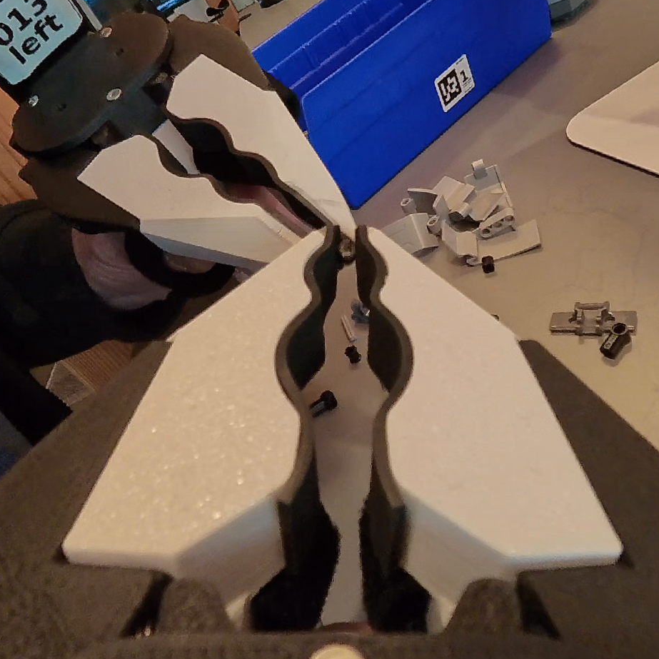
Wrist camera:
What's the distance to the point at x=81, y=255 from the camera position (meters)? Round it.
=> 0.28 meters.
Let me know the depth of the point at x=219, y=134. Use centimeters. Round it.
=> 19 centimeters.
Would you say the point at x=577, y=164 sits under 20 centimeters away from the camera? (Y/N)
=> N.
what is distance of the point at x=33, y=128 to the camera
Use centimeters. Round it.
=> 21 centimeters.
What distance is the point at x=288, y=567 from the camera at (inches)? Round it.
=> 10 inches.
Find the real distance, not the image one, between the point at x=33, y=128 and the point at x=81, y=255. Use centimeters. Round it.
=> 8 centimeters.
